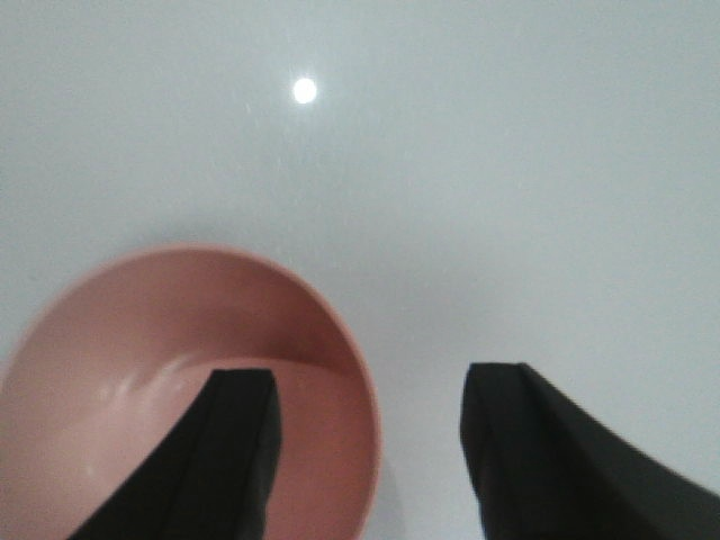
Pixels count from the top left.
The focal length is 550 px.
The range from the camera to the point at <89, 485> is 224 millimetres.
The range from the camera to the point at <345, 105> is 285 millimetres.
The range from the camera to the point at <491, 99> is 284 millimetres.
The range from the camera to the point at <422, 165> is 276 millimetres.
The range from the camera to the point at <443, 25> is 294 millimetres.
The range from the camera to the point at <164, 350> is 236 millimetres.
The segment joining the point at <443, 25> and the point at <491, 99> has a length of 49 millimetres.
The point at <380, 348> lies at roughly 254 millimetres from the camera.
